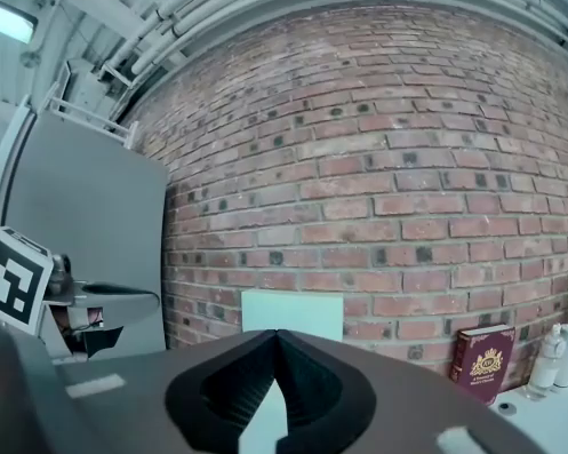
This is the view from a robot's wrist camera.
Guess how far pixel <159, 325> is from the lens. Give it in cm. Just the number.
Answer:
46.9
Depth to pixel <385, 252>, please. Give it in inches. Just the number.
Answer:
14.2
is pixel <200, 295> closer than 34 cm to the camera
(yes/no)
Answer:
no
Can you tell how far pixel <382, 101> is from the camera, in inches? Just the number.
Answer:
16.1
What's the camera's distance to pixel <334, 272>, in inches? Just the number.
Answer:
15.5
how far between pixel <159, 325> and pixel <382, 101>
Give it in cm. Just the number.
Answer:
101.5
